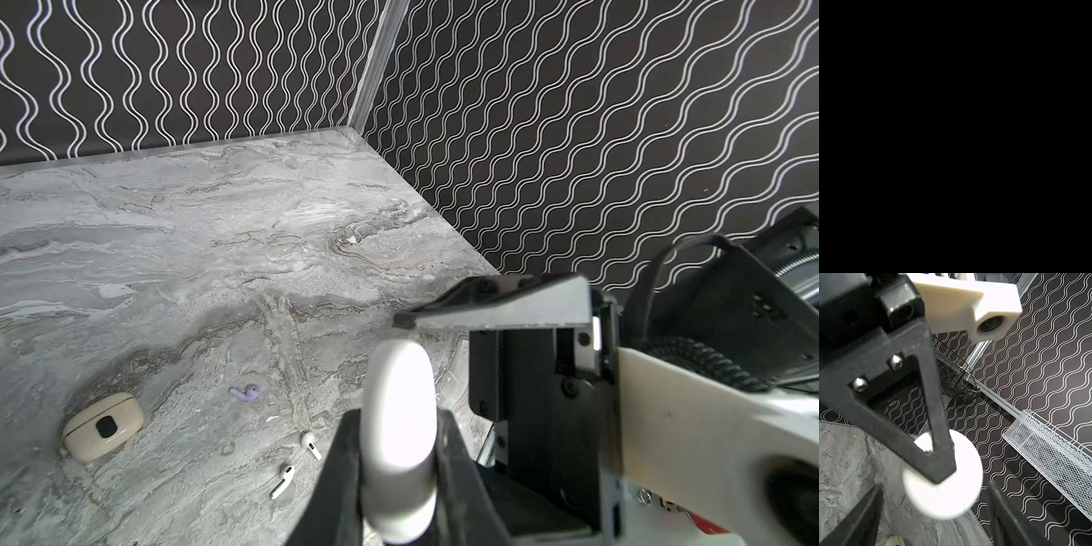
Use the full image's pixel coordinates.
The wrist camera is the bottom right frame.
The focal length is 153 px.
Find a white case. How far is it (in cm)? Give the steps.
Location: (962, 485)
Opposite edges: (914, 506), (978, 454)
Size in pixels = √((978 − 914)² + (506 − 454)²) = 82 px
Actual size ≈ 4.6 cm
Distance from the camera = focal length × actual size / size in pixels = 153 × 4.6 / 82 = 8.6 cm
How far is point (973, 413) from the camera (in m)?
0.752
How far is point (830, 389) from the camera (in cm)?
7.2
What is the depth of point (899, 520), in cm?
41.1
